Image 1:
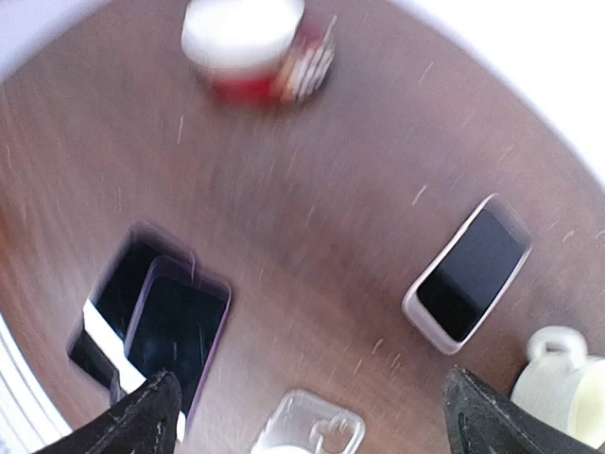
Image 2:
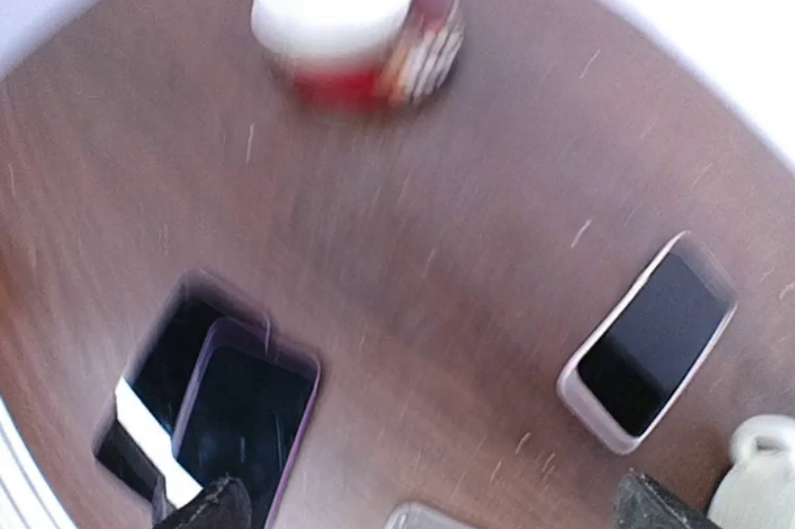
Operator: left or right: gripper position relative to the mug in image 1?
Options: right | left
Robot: left
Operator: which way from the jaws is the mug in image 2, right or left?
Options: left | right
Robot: right
